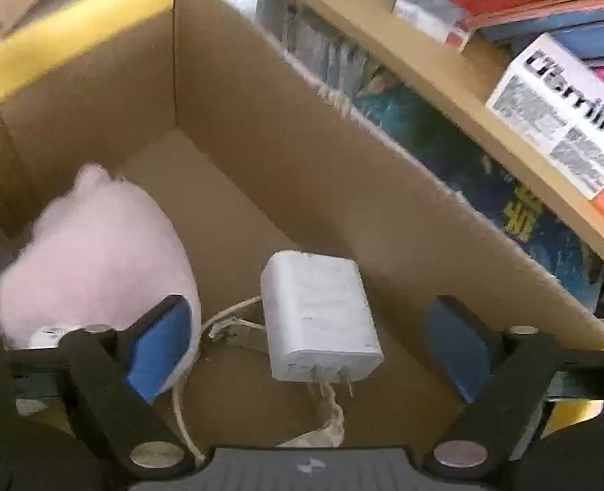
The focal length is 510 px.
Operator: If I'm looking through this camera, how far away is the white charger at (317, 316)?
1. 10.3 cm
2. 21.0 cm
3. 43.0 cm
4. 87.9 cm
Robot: 2
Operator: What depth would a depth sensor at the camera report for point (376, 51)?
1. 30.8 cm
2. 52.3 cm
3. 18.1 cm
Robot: 1
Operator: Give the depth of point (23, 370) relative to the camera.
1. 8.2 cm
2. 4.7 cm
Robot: 1
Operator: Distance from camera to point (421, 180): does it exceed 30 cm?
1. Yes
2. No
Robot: 2
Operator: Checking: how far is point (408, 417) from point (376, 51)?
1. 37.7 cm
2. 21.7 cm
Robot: 2
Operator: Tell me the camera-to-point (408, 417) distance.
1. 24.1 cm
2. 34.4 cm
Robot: 1
